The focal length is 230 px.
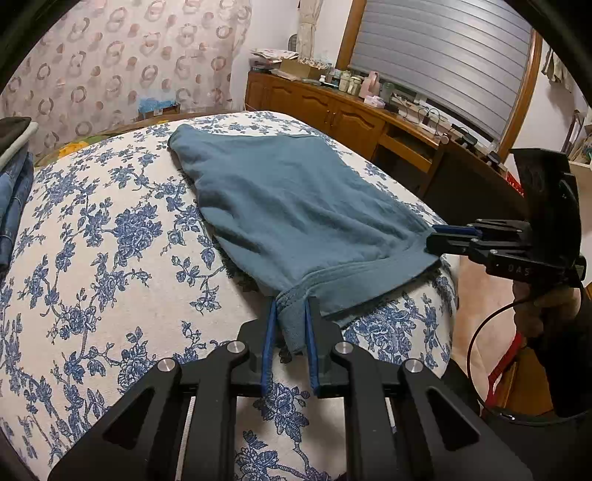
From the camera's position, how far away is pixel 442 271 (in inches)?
8.31

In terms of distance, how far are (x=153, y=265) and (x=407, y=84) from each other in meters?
1.911

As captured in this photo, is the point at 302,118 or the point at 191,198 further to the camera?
the point at 302,118

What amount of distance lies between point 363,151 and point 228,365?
1.472 meters

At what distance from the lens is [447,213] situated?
738 mm

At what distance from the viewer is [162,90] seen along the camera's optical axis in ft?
4.450

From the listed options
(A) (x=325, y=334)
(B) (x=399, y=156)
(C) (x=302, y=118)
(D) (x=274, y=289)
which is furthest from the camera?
(C) (x=302, y=118)

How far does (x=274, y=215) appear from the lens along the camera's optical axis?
178 mm

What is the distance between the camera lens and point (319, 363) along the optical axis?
72mm

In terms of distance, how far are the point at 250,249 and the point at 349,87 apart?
183.3 cm

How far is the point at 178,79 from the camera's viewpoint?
136.8 cm

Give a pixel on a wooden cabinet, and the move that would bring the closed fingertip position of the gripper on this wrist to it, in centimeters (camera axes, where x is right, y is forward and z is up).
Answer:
(333, 111), offset (29.1, 118.4, 95.7)

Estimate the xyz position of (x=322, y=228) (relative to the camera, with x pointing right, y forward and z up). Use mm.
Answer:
(26, 185, 18)

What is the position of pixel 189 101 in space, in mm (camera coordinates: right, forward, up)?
(-882, 1577, 1313)

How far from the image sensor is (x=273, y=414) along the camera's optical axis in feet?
0.334

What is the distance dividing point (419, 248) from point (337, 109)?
1440 millimetres

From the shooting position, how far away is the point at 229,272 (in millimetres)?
158

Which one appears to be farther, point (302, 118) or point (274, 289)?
point (302, 118)
